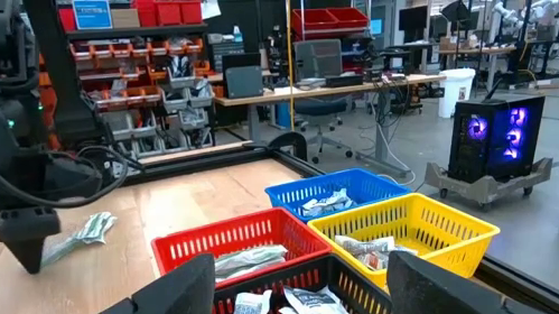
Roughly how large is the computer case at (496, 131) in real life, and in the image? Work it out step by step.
Real size ≈ 50.1 cm
Endpoints: (496, 100), (496, 179)
Size in pixels = 179 - 100 = 79 px
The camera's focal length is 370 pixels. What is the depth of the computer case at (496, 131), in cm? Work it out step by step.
Depth = focal length * real size / size in pixels = 370 * 50.1 / 79 = 234.6 cm
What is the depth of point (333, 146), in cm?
368.5
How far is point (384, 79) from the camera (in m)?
2.671
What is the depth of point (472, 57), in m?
4.585
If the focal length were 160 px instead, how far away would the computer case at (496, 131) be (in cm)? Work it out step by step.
Depth = focal length * real size / size in pixels = 160 * 50.1 / 79 = 101.5 cm
